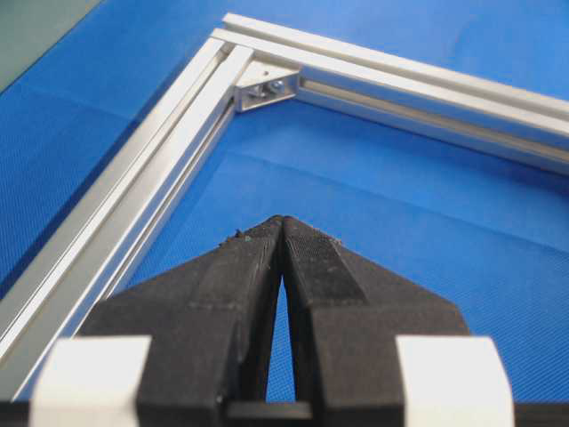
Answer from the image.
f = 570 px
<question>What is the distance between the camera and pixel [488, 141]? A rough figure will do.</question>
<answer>It's 32 centimeters away.</answer>
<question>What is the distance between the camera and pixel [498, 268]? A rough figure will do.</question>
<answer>It's 28 centimeters away.</answer>
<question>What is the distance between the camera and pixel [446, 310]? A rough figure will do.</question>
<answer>It's 7 centimeters away.</answer>
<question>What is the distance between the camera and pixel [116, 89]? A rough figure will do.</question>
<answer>It's 36 centimeters away.</answer>
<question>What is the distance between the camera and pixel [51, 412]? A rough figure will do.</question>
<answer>It's 6 centimeters away.</answer>
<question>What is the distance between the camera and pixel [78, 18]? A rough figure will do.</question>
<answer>It's 41 centimeters away.</answer>
